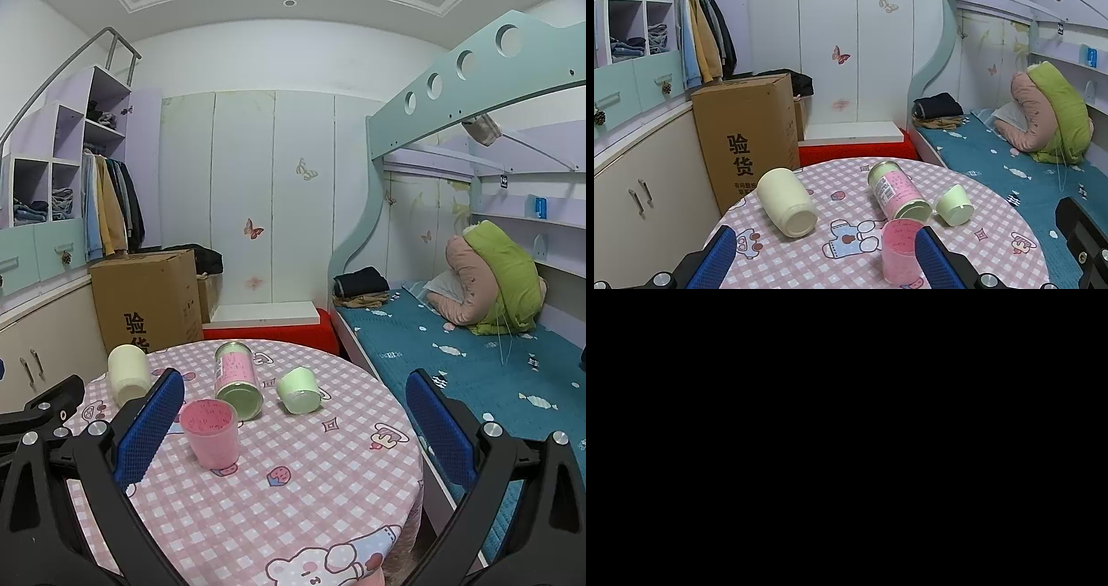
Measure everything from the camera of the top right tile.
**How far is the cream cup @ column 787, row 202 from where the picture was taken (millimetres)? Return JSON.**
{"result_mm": 362}

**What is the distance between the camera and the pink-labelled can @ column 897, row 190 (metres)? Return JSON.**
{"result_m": 0.372}

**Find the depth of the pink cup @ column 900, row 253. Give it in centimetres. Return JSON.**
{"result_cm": 25.9}

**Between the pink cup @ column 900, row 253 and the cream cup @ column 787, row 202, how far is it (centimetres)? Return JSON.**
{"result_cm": 18.0}

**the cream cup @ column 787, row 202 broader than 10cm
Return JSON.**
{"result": false}

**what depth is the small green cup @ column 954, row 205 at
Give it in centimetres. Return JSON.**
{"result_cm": 35.2}

